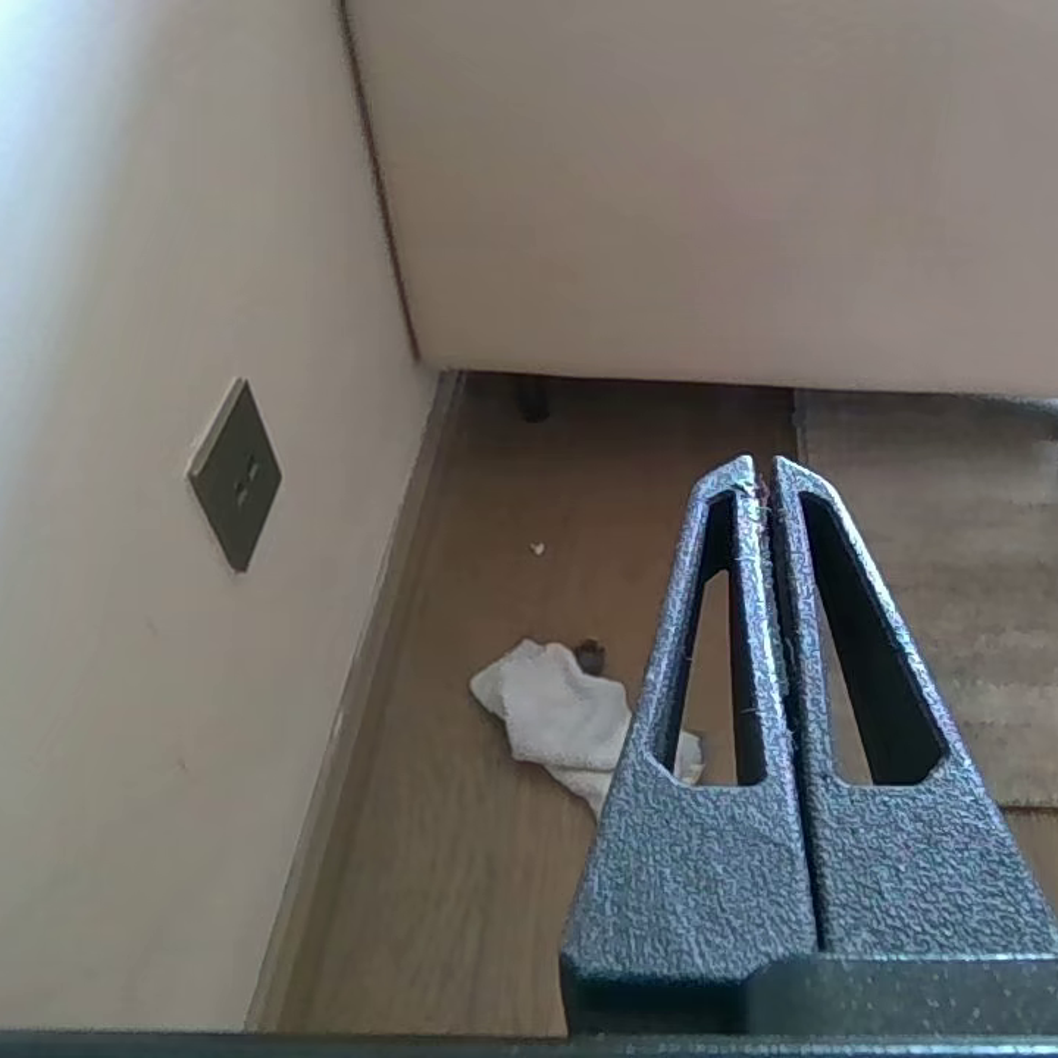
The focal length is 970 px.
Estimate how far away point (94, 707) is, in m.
0.443
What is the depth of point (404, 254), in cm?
86.9
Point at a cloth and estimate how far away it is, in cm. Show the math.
Location: (557, 707)
Edges: (524, 762), (587, 674)
Apparent size = sqrt((587 - 524)^2 + (762 - 674)^2) = 108 px
Physical size ≈ 9.6 cm
Depth = focal length * physical size / apparent size = 970 * 9.6 / 108 = 86.2 cm
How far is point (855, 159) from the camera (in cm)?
79.4
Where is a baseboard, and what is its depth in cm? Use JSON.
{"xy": [309, 894], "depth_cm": 71.3}
